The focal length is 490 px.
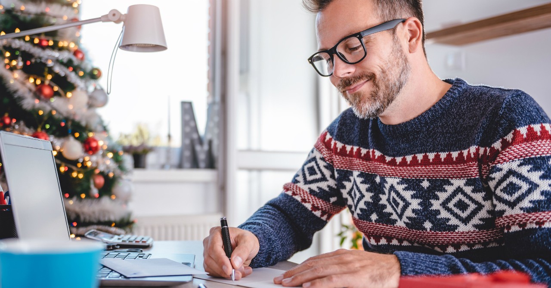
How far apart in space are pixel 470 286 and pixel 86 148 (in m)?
1.82

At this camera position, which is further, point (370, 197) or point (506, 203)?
point (370, 197)

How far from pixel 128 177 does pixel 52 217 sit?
1.58 meters

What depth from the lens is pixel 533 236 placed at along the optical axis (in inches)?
34.4

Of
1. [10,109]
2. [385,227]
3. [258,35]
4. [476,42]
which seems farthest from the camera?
[258,35]

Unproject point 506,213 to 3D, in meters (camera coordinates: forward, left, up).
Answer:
(0.94, -0.44, -0.13)

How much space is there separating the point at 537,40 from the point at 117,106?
223 cm

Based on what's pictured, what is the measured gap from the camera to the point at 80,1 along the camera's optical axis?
2215mm

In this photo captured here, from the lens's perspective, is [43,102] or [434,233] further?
[43,102]

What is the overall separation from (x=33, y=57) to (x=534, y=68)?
7.11ft

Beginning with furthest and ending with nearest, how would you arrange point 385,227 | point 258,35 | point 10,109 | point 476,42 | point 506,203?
point 258,35 → point 476,42 → point 10,109 → point 385,227 → point 506,203

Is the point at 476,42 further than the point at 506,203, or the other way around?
the point at 476,42

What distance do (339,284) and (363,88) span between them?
578 mm

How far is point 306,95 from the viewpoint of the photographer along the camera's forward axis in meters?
3.25

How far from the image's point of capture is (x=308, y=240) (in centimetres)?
132

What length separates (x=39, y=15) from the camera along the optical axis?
6.57 ft

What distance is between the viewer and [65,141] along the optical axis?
6.48ft

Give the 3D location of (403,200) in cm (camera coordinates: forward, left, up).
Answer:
(116, -30, -13)

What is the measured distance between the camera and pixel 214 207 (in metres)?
3.05

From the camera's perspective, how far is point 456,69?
2.60 metres

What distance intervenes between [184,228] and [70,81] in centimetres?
117

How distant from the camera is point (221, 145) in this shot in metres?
3.02

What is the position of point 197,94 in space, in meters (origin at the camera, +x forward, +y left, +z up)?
(3.11, 0.50, 0.31)
